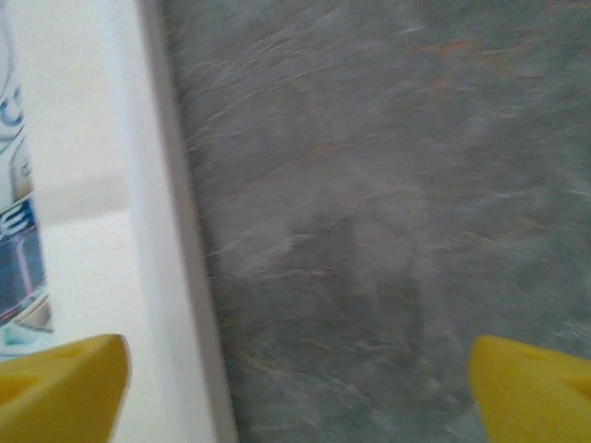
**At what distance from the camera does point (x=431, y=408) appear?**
15.2 centimeters

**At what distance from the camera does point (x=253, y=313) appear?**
15.8 centimeters

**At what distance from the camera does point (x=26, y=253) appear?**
16.5 centimeters

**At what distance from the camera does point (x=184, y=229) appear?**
16.3 centimeters

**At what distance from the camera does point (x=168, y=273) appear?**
16.2 centimeters

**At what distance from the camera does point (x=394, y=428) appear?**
15.2 centimeters

